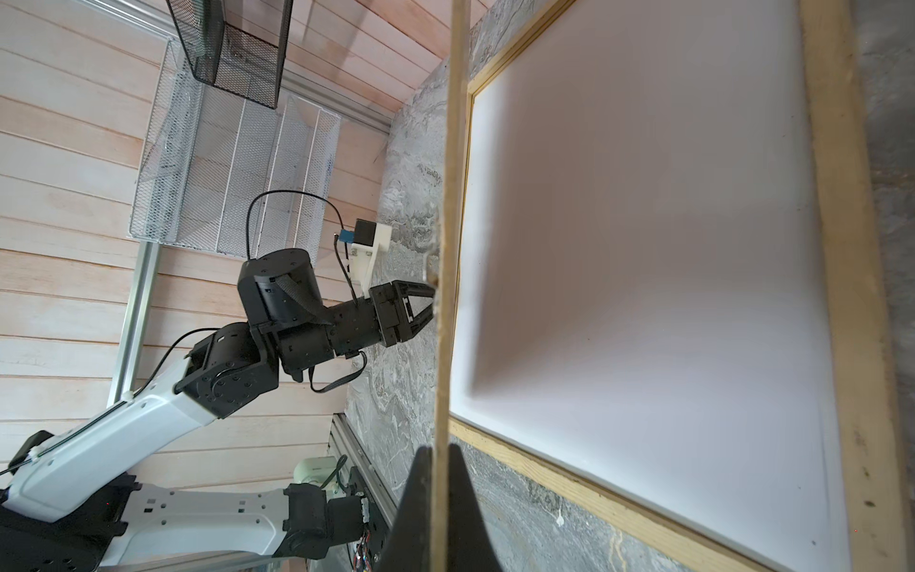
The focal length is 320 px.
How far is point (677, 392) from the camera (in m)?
0.20
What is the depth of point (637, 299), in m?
0.23
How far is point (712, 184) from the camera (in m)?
0.20
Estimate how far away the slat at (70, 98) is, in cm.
56.6
